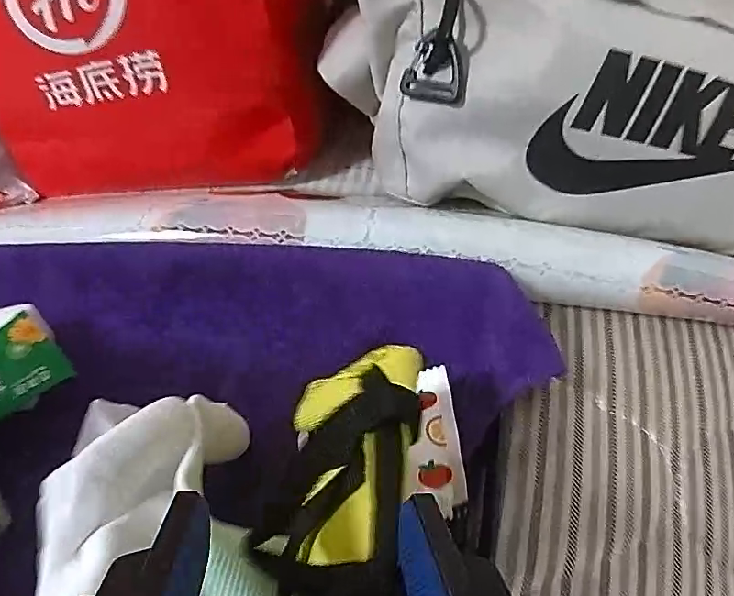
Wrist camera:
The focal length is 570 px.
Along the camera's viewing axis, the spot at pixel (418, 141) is 276 mm out.
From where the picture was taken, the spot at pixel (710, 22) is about 209 mm away.
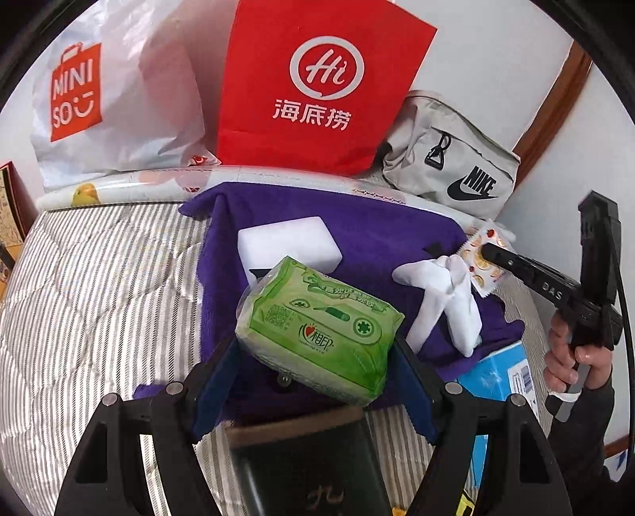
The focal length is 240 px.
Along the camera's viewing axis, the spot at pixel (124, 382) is 133 mm out.
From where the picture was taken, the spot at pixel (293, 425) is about 107 mm away.
